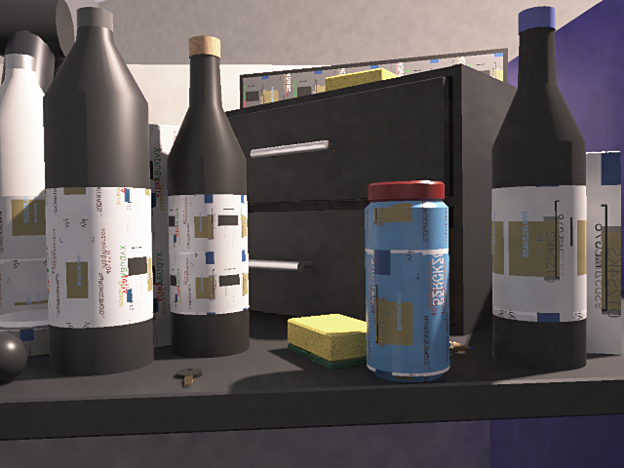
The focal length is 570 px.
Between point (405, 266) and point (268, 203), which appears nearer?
point (405, 266)

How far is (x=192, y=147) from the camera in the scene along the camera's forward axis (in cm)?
52.5

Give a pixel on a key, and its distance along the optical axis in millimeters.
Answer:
(188,375), 457 millimeters

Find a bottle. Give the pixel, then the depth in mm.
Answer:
[97,209], 469 mm

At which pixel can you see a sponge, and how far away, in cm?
[329, 340], 47.8 cm

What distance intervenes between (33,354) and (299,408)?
0.271 metres

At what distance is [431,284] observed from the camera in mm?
434

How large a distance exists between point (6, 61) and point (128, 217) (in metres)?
0.289

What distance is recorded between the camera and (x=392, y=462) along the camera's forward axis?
5.062 ft

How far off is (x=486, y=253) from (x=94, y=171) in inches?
16.59

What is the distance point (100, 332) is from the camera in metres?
0.472

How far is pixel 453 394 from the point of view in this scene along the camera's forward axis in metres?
0.435

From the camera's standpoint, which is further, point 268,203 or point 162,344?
point 268,203

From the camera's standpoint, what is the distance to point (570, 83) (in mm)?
1113

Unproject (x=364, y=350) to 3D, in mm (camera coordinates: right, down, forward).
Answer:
(45, 100, 491)

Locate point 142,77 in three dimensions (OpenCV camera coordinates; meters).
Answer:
(-0.434, -0.402, 1.470)

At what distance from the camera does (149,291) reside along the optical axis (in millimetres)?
509

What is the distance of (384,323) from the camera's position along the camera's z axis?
0.439 meters

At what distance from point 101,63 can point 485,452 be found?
146.0 cm

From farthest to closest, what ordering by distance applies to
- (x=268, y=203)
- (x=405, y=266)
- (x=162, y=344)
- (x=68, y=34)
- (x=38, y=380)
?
(x=68, y=34) > (x=268, y=203) > (x=162, y=344) > (x=38, y=380) > (x=405, y=266)
